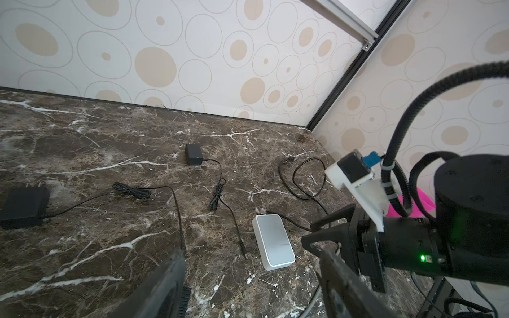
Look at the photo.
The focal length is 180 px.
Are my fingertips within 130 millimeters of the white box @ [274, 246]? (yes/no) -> No
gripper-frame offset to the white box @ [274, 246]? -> 51 millimeters right, 236 millimeters down, 197 millimeters forward
